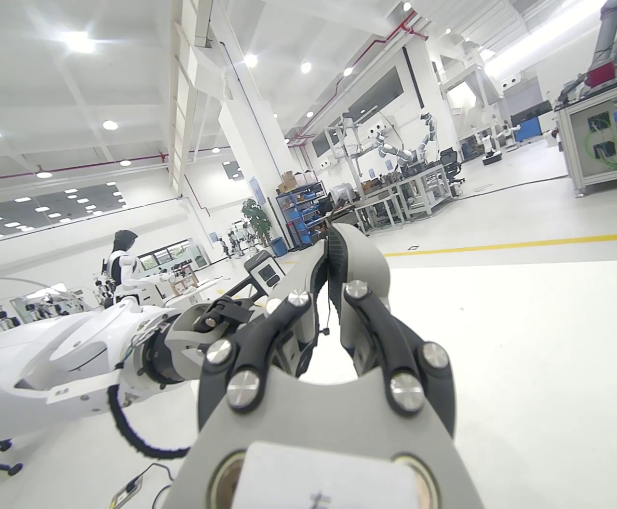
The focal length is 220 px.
pixel (x=78, y=107) or pixel (x=160, y=124) nearer to camera
Answer:
pixel (x=78, y=107)
Who's closer to the camera, pixel (x=481, y=158) or pixel (x=503, y=346)?
Answer:
pixel (x=503, y=346)
Tell me how far into the scene pixel (x=335, y=295) sits, measured from the camera. I need it in m.
Answer:
0.11 meters
Quick one: depth of pixel (x=565, y=209)? I need it in m.
Answer:
2.11 meters
Compute the norm of the vector from pixel (x=553, y=15) to pixel (x=160, y=124). I need it in m.
Answer:
9.40 meters
